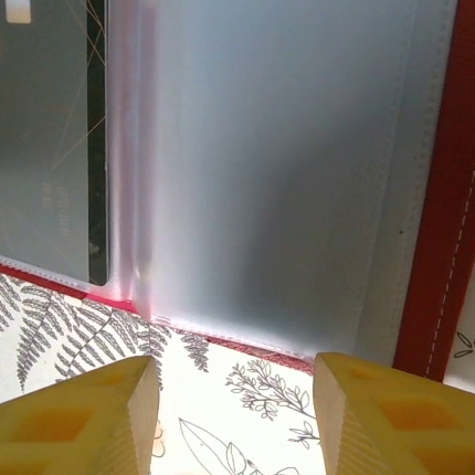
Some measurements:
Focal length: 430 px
Query: What is the forward (approach-axis) distance from the jaw tips to the open red folding card holder at (449,167) in cm?
Result: ~1.1 cm.
Query: Which way, up or down in its own camera frame, should the end effector shift to point directly at the open red folding card holder at (449,167)?
Result: Up.
Query: What lateral offset do the fingertips have to make up to be aligned with the open red folding card holder at (449,167) in cm?
Result: 4.2 cm to the right.
